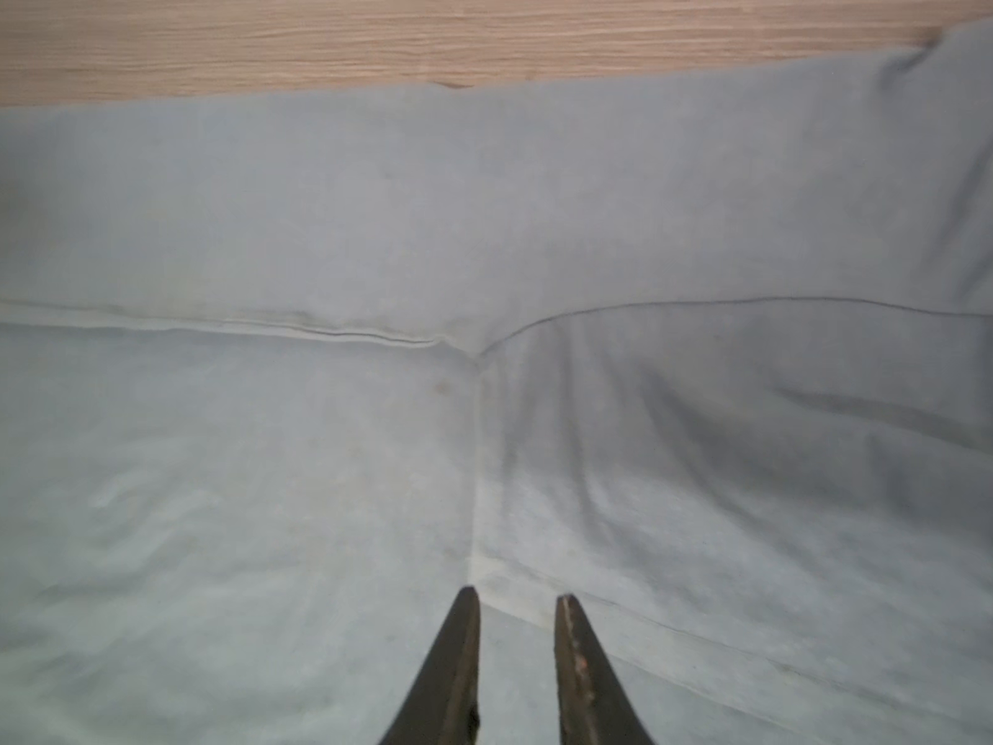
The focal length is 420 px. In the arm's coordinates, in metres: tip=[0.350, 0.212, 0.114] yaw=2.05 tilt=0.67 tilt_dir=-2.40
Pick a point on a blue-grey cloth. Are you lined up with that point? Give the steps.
Blue-grey cloth: pixel (790, 446)
Spot straight below the gripper: (562, 534)
Error right in the image ≈ 0.100 m
Error up in the image ≈ 0.037 m
Image right, in the arm's axes = (cos(yaw), sin(yaw)) = (cos(2.05), sin(2.05)) = (-0.461, 0.887)
Image up, in the arm's axes = (-sin(yaw), cos(yaw)) = (-0.887, -0.461)
Move = error right × image right + error up × image up = 0.100 × (-0.461, 0.887) + 0.037 × (-0.887, -0.461) = (-0.079, 0.072) m
New position = tip + move = (0.350, 0.212) + (-0.079, 0.072) = (0.271, 0.284) m
Distance to move = √((-0.079)² + 0.072²) = 0.107 m
Lined up (within 0.02 m)? 0.107 ≥ 0.02, so no
